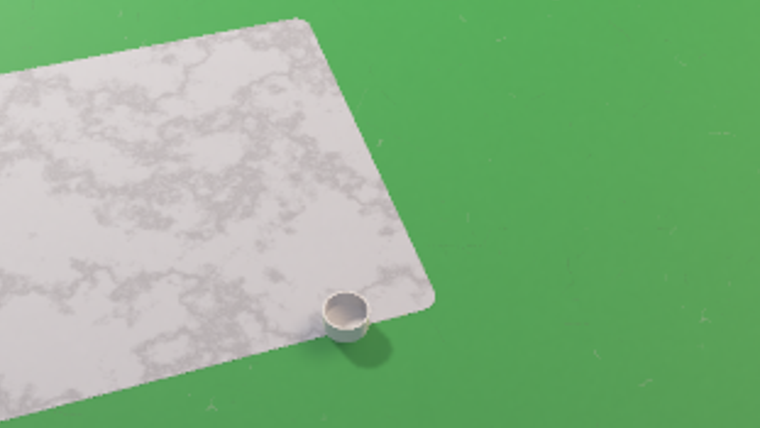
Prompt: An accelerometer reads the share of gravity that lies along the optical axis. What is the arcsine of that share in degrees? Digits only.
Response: 49

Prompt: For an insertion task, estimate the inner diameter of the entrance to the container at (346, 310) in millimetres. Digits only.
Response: 29

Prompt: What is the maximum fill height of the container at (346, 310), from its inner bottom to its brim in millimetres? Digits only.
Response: 12

